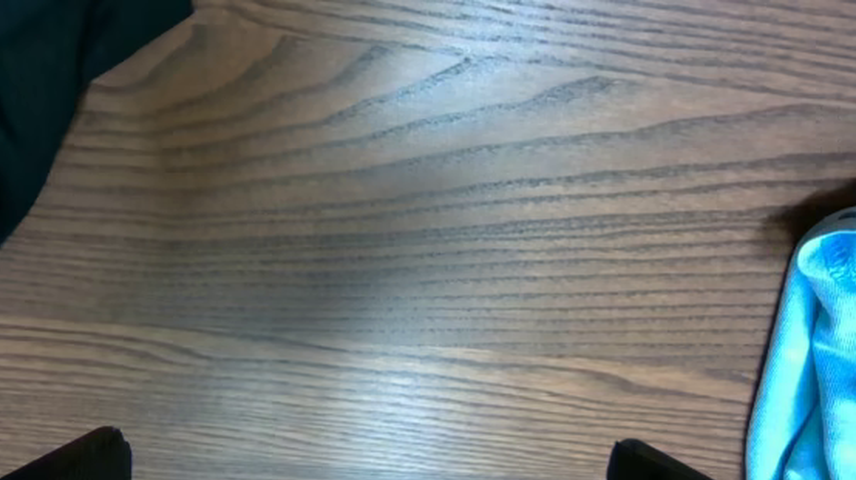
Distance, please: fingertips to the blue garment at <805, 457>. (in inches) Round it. Approx. 10 in.
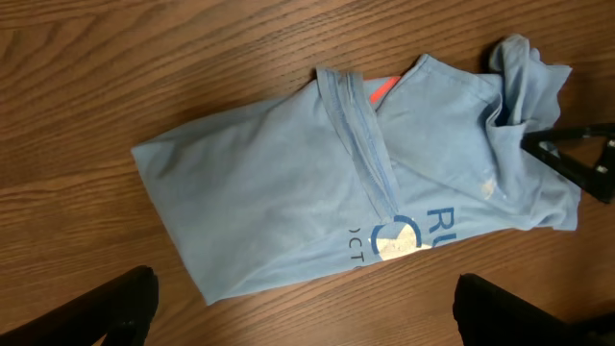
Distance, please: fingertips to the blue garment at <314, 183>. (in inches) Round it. Approx. 9 in.
